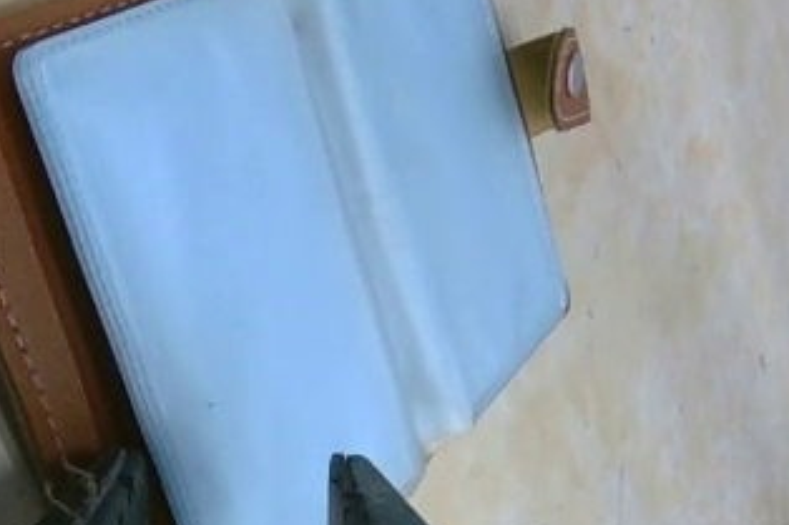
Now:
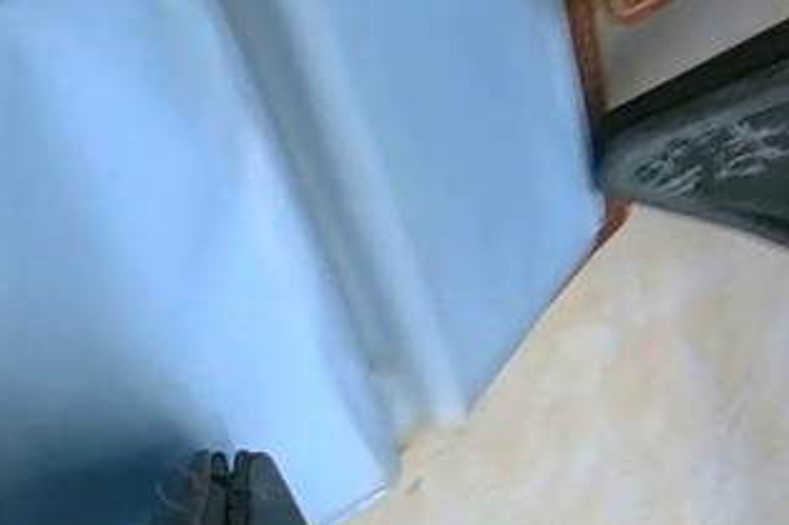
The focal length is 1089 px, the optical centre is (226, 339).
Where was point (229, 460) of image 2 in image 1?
moved
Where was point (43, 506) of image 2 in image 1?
moved
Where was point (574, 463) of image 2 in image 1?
[499, 522]
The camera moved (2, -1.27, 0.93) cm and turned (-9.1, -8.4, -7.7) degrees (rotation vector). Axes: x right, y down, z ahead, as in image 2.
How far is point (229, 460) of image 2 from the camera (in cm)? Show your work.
Same point in image 1: it moved, so can't triangulate
Depth by eye ≈ 14.6 cm
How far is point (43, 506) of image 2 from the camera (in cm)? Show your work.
Same point in image 1: it moved, so can't triangulate
Depth by eye ≈ 13.3 cm
